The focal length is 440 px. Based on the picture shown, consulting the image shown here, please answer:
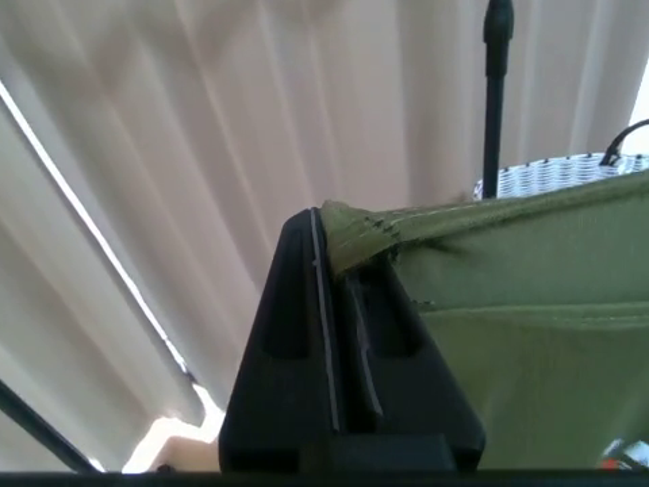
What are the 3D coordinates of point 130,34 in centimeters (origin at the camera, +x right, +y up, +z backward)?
(-27.5, 29.6, -59.9)

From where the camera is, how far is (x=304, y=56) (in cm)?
74.8

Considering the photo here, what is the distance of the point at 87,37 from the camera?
1.918 feet

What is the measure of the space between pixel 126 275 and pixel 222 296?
0.217m

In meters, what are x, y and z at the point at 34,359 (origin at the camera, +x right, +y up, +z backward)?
(-0.543, -0.217, -0.776)

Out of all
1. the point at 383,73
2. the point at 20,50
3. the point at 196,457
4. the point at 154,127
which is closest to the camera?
the point at 20,50

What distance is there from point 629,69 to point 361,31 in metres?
0.823

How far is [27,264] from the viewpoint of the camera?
0.715 m

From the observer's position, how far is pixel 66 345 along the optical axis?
2.676ft

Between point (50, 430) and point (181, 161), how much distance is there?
1.469 ft

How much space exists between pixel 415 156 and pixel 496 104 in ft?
1.110

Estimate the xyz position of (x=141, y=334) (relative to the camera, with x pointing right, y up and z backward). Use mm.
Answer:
(-374, -185, -864)

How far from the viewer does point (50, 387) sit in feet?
2.692

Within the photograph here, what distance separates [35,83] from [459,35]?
2.427 ft

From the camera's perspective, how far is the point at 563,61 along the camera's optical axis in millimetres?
1054

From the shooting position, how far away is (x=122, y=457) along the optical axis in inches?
39.22

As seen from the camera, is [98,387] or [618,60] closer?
[98,387]

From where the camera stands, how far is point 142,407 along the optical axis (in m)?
1.008

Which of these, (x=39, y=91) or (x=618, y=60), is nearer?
(x=39, y=91)

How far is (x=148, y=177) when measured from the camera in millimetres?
732

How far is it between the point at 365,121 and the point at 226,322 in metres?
0.528

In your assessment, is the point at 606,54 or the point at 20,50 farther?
the point at 606,54

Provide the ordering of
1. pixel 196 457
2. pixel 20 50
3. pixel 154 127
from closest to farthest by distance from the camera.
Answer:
1. pixel 20 50
2. pixel 154 127
3. pixel 196 457
